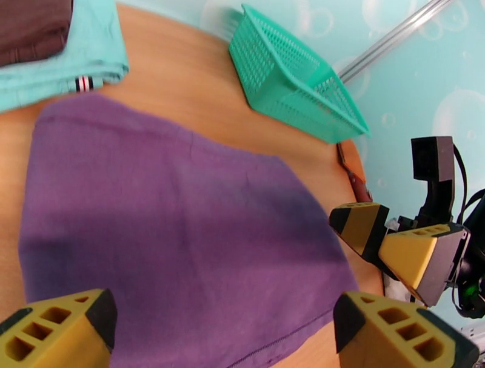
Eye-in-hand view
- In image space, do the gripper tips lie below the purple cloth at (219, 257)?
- yes
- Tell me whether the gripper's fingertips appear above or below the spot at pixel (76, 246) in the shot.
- below
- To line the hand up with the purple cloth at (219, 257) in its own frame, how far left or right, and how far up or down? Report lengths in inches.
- left: 0.3 inches / down: 2.7 inches
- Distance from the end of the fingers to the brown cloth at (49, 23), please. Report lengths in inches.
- 11.2 inches
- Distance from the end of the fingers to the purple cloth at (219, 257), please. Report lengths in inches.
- 5.0 inches
